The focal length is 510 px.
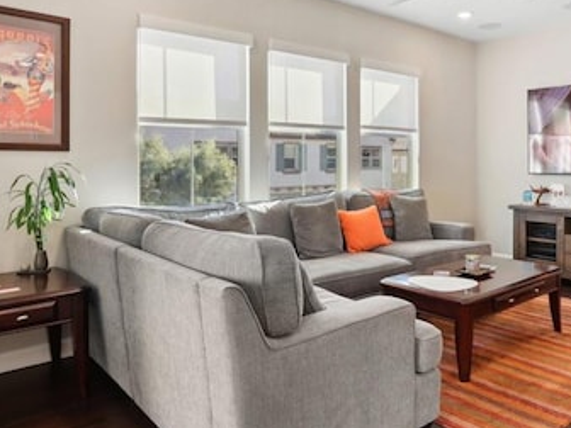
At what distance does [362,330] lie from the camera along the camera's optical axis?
218 cm

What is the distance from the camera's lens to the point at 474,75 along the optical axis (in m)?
6.38

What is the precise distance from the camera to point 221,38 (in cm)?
431

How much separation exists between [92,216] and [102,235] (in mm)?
379

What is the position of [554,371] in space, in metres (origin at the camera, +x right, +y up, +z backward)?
(1.69, -0.99, -3.04)

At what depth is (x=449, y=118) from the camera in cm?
611

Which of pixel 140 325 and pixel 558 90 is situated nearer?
pixel 140 325

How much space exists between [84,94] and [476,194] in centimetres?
483

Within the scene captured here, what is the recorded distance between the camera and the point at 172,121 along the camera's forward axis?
422cm

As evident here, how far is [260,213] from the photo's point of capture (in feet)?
14.3

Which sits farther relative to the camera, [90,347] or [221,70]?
[221,70]

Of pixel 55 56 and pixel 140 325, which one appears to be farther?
pixel 55 56

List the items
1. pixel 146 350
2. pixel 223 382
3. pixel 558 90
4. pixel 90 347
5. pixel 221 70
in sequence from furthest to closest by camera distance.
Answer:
pixel 558 90, pixel 221 70, pixel 90 347, pixel 146 350, pixel 223 382

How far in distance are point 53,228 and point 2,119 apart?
77cm

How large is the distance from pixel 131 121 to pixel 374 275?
2185 mm

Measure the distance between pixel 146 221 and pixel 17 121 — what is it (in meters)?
1.29

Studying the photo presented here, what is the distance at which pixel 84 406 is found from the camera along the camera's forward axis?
3.14 metres

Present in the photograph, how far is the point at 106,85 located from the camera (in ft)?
12.8

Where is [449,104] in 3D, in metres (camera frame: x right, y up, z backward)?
(2.09, 1.40, -6.10)

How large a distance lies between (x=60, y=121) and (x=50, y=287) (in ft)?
3.95

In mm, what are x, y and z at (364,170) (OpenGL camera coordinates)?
(878, 480, -5467)

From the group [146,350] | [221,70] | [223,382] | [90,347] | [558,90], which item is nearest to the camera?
[223,382]

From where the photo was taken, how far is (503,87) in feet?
19.9
